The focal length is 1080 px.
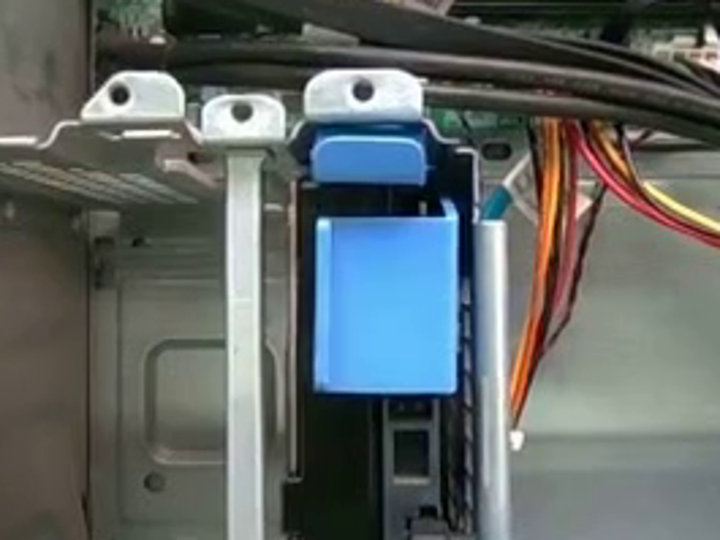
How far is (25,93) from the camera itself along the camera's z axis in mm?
240

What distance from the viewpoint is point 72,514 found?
0.933ft

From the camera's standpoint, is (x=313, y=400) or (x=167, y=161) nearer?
(x=313, y=400)

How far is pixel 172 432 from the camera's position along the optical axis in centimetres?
31.3

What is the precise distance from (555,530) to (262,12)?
17.2cm

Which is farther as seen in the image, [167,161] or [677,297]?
[677,297]

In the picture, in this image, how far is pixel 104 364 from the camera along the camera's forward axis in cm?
31.3

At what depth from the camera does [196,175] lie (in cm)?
22.3

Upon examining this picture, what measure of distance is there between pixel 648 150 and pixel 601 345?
2.31 inches

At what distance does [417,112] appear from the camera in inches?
6.20

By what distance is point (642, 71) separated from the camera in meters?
0.24

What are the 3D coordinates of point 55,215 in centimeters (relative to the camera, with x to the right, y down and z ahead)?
(-7.8, -1.4, 27.6)

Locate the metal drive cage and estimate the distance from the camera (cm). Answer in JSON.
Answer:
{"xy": [145, 139], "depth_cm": 17.4}

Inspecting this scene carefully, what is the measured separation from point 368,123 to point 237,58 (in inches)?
3.54

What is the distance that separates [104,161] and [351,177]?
5.7 centimetres

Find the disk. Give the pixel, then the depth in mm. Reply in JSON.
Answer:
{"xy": [357, 492], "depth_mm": 163}

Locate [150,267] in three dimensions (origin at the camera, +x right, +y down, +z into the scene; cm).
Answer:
(-6.1, -0.1, 31.3)

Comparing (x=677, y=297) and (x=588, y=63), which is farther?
(x=677, y=297)

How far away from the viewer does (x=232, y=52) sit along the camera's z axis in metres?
0.24
